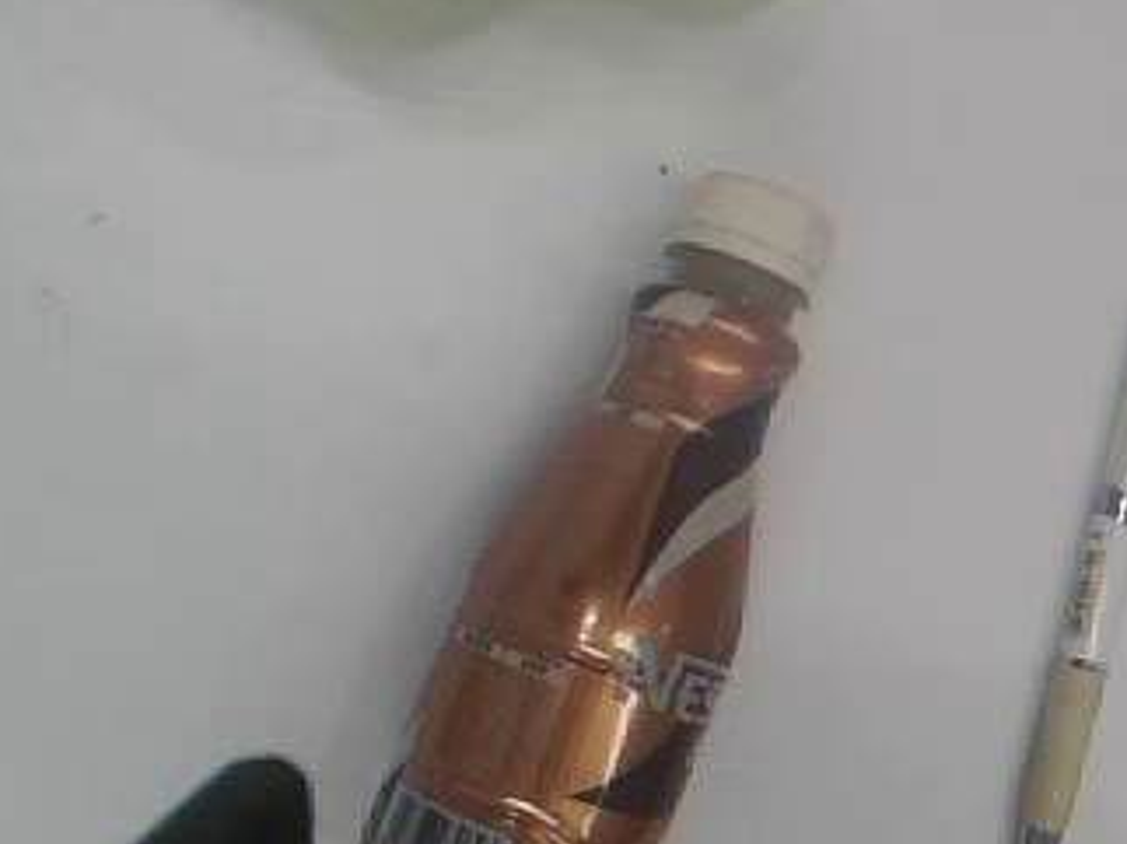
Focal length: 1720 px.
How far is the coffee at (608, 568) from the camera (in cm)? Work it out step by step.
Real size ≈ 5.3 cm
Opposite edges: (499, 522), (741, 625)
Size in the image = √((741 − 499)² + (625 − 522)²) = 263 px
Depth = focal length × real size / size in the image = 1720 × 5.3 / 263 = 34.7 cm
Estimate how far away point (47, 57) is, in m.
0.370
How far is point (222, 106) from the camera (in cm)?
37.5
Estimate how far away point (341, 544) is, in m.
0.379
